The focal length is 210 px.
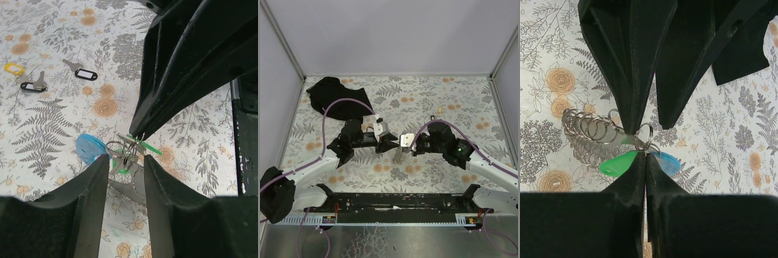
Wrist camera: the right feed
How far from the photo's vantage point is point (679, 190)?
0.272ft

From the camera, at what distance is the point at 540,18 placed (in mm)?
297

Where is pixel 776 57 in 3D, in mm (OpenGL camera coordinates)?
(343, 192, -567)

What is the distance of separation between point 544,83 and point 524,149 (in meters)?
0.093

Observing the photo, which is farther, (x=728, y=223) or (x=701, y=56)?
(x=701, y=56)

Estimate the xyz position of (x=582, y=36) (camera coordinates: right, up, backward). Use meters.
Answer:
(-0.103, 0.142, -0.322)

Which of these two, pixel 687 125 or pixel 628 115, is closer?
pixel 628 115

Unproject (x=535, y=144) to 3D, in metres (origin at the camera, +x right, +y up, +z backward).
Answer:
(-0.148, -0.021, -0.272)

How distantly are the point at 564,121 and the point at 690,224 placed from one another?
0.934ft

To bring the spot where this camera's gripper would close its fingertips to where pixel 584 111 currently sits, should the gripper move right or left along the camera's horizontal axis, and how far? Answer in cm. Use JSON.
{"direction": "left", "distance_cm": 9.2}

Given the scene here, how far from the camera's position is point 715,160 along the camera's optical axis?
412mm

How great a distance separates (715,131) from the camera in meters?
0.424

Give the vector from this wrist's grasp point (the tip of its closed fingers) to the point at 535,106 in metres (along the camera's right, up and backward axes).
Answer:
(-0.150, 0.050, -0.129)

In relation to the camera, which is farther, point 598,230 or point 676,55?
point 676,55

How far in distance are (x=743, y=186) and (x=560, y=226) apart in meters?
0.473

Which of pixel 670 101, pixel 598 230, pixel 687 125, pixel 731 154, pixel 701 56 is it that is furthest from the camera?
pixel 731 154

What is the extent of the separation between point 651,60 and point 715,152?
34.6 cm

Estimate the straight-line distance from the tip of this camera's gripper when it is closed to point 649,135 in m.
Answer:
0.202

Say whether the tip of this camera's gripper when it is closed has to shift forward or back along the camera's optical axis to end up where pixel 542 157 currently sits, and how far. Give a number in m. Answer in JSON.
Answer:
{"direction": "forward", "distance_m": 0.124}

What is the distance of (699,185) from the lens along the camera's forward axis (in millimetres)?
386

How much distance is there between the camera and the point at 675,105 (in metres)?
0.141

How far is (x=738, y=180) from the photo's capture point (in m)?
0.434

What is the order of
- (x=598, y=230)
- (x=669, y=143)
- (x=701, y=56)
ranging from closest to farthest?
(x=598, y=230)
(x=701, y=56)
(x=669, y=143)

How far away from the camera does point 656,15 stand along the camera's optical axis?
8.8 centimetres

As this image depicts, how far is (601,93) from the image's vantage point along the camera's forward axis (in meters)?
0.323

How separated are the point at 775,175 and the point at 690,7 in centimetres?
50.1

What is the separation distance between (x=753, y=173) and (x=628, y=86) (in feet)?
1.399
